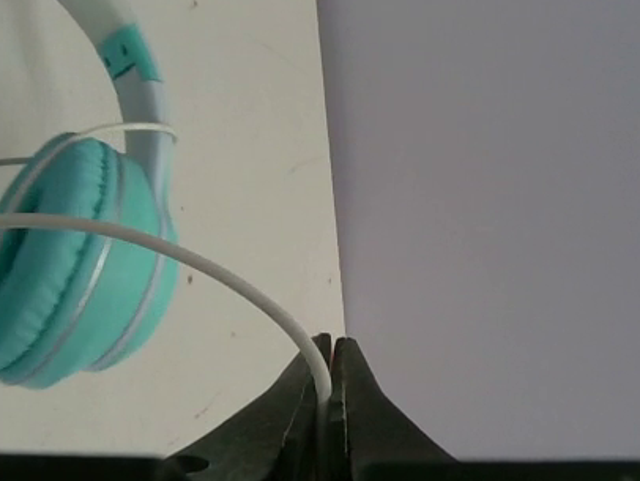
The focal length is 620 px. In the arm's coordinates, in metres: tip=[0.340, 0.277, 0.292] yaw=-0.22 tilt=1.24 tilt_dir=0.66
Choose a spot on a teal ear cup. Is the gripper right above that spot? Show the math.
Teal ear cup: pixel (65, 262)
Spot straight below the gripper: (80, 319)
Gap right in the picture ≈ -0.005 m
Gap up in the picture ≈ 0.018 m
Picture right, in the arm's axes = (cos(yaw), sin(yaw)) = (cos(-0.22), sin(-0.22)) = (0.976, -0.218)
Picture up, in the arm's axes = (-sin(yaw), cos(yaw)) = (0.218, 0.976)
Move = gap right · picture right + gap up · picture up = -0.005 · (0.976, -0.218) + 0.018 · (0.218, 0.976) = (-0.001, 0.019) m
Target = tip + move = (0.340, 0.277) + (-0.001, 0.019) = (0.339, 0.296) m
Distance to move = √((-0.001)² + 0.019²) = 0.019 m
Lined up (within 0.02 m)? 0.019 < 0.02, so yes
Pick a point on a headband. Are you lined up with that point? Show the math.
Headband: pixel (120, 33)
Spot straight below the gripper: (80, 319)
Gap right in the picture ≈ 0.040 m
Gap up in the picture ≈ 0.103 m
Picture right, in the arm's axes = (cos(yaw), sin(yaw)) = (cos(-0.22), sin(-0.22)) = (0.976, -0.218)
Picture up, in the arm's axes = (-sin(yaw), cos(yaw)) = (0.218, 0.976)
Move = gap right · picture right + gap up · picture up = 0.040 · (0.976, -0.218) + 0.103 · (0.218, 0.976) = (0.061, 0.092) m
Target = tip + move = (0.340, 0.277) + (0.061, 0.092) = (0.401, 0.369) m
Distance to move = √(0.061² + 0.092²) = 0.110 m
Lined up (within 0.02 m)? 0.110 ≥ 0.02, so no
